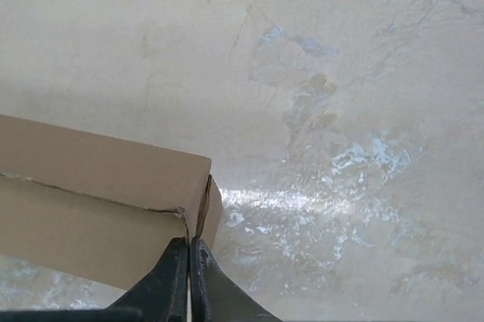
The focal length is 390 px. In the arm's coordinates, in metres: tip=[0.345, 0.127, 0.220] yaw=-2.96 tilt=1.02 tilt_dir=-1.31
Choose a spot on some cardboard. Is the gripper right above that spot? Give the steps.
Cardboard: pixel (72, 201)
Going straight down, the gripper lands at: (218, 251)
Error right in the image ≈ -0.059 m
Error up in the image ≈ 0.022 m
Image right, in the arm's axes = (cos(yaw), sin(yaw)) = (cos(-2.96), sin(-2.96)) = (-0.984, -0.181)
Image up, in the arm's axes = (-sin(yaw), cos(yaw)) = (0.181, -0.984)
Move = error right × image right + error up × image up = -0.059 × (-0.984, -0.181) + 0.022 × (0.181, -0.984) = (0.062, -0.011) m
Goal = tip + move = (0.345, 0.127) + (0.062, -0.011) = (0.407, 0.116) m
Length of the move = √(0.062² + (-0.011)²) = 0.063 m
Lined up (within 0.02 m)? 0.063 ≥ 0.02, so no
